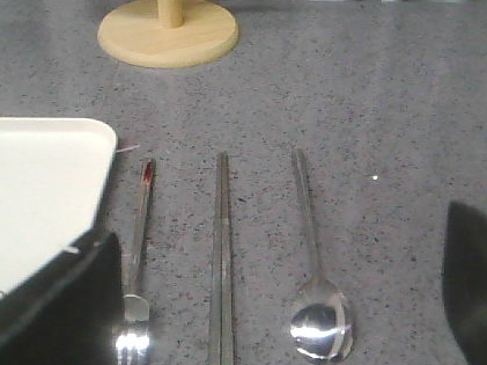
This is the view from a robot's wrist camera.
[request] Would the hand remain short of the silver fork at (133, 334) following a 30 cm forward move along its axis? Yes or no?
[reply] No
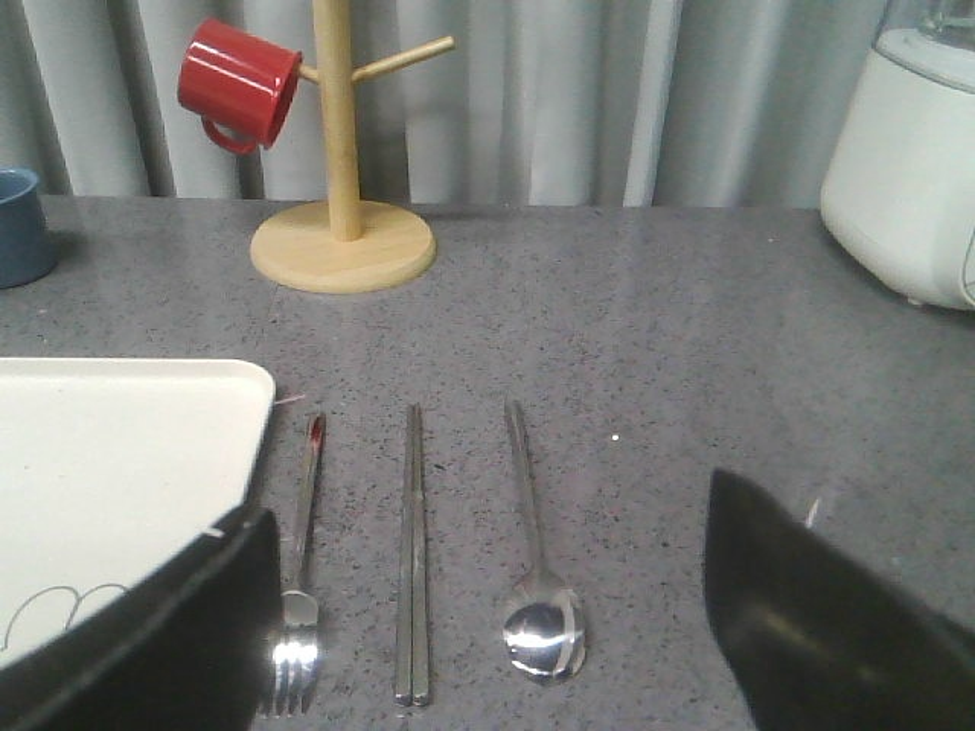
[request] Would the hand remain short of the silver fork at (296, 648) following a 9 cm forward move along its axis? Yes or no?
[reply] Yes
